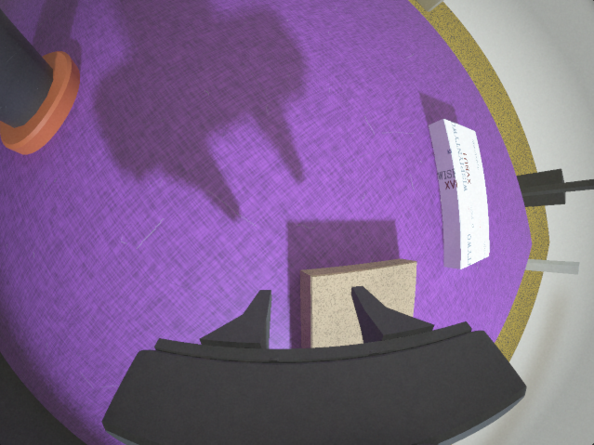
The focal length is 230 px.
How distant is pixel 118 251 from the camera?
0.117m

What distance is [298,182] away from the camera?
0.511 feet

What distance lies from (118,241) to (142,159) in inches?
2.18

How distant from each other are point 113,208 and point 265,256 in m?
0.107

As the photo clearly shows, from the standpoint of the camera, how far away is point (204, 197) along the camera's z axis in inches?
5.36

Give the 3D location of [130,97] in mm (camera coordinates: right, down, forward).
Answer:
(-119, -90, 118)

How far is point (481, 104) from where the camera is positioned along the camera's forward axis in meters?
0.261

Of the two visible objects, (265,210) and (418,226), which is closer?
(265,210)

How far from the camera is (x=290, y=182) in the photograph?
6.06 inches

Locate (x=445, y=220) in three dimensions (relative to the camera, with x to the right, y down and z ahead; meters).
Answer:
(0.149, -0.002, 0.199)

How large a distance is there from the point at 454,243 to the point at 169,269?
243 mm

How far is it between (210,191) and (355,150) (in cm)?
11.2

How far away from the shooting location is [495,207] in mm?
251

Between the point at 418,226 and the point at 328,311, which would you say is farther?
the point at 418,226

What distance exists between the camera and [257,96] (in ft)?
0.484

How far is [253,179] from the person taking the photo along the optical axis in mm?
146

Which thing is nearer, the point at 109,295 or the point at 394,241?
the point at 109,295
